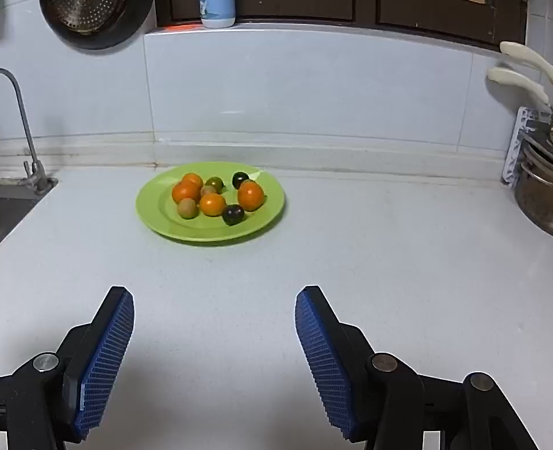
- point column 164, row 77 distance to camera (cm): 55.6
- point column 253, row 381 depth beyond point column 338, row 330 (cm): 20.4
- camera range to point column 436, row 386 (cm): 7.7
- larger camera distance point column 247, row 414 or point column 307, row 269: point column 307, row 269
- distance from camera to point column 464, row 111 (cm): 58.6
